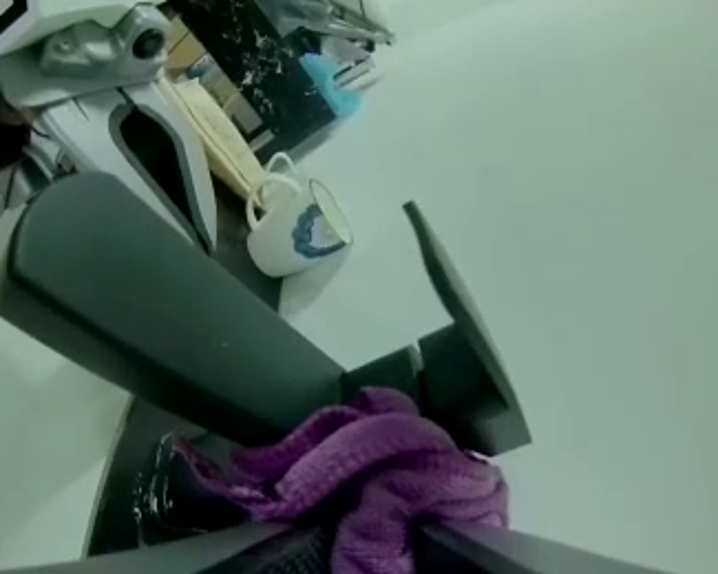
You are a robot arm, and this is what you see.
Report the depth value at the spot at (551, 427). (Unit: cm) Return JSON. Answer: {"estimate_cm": 14}
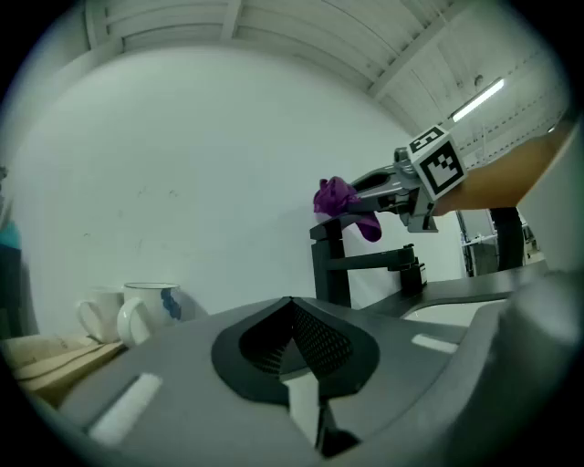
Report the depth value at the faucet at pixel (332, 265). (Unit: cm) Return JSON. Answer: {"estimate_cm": 19}
